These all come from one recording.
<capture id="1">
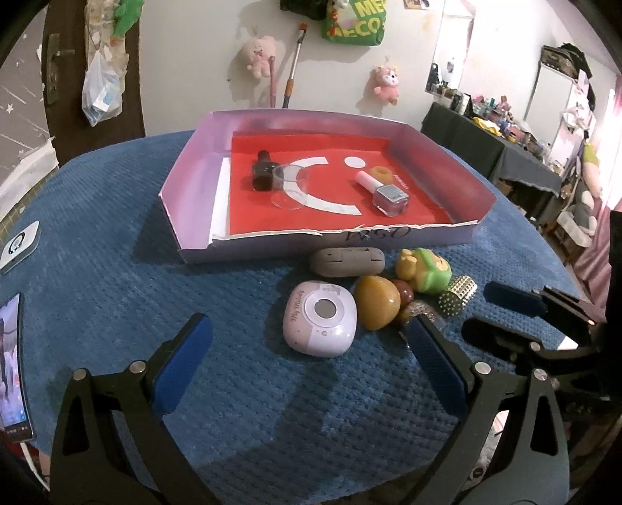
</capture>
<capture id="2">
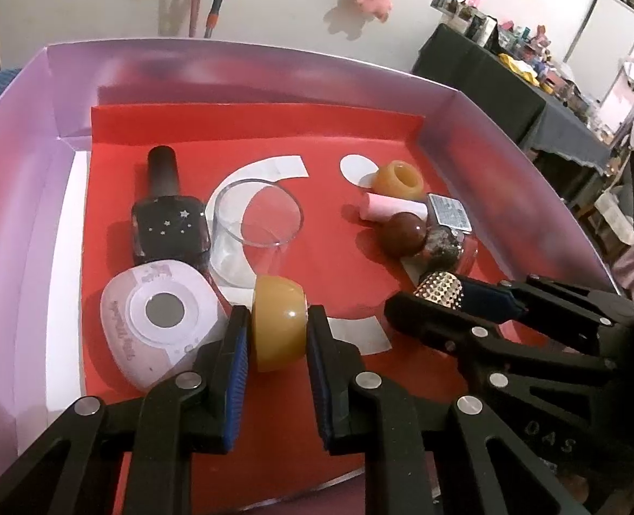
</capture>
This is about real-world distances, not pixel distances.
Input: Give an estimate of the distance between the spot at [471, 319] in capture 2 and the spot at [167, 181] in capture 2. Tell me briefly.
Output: Roughly 6.0 inches in a straight line.
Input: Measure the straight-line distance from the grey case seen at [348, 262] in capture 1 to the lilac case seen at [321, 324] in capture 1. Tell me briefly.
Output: It comes to 1.7 inches.
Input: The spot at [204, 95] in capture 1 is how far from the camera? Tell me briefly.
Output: About 41.0 inches.
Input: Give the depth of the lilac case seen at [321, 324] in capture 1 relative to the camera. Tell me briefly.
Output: I'd say 5.3 inches.
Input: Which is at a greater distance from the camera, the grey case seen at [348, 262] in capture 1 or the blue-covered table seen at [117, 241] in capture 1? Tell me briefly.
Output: The blue-covered table is farther.
